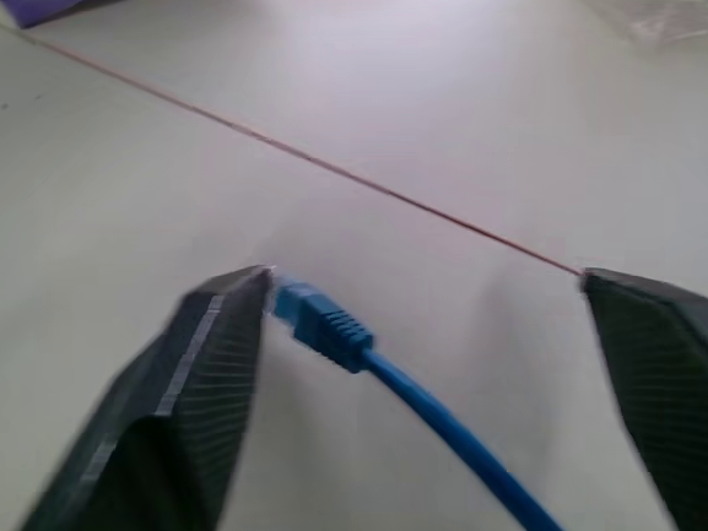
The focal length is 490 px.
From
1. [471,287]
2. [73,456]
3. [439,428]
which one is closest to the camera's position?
[73,456]

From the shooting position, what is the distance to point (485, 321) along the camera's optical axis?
4.91 inches

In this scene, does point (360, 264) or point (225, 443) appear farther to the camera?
point (360, 264)

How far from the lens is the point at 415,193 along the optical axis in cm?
15.0

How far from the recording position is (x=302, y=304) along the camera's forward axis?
0.099m

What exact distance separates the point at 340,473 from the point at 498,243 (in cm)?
8.0

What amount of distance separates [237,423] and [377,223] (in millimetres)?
81

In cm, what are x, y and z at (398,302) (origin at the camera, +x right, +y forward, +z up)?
(1.1, 12.6, -0.9)

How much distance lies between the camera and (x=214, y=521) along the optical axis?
2.67 inches

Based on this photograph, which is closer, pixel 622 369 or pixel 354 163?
pixel 622 369

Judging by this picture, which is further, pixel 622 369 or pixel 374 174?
pixel 374 174

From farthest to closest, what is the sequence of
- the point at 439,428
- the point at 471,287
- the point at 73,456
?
the point at 471,287, the point at 439,428, the point at 73,456

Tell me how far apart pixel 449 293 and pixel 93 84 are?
5.65 inches

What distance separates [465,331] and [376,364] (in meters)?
0.041

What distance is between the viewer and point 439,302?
127mm

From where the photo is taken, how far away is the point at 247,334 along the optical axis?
8.3 cm

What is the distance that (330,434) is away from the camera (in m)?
0.098

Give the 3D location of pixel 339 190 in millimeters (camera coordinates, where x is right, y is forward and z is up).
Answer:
(-5, 148, 23)

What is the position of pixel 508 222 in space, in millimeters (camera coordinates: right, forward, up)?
(46, 146, 13)

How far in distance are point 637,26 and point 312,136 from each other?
16.2 cm

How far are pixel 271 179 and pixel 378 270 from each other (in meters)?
0.046

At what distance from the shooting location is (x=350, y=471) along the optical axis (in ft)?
0.306

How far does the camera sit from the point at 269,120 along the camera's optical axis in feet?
0.534
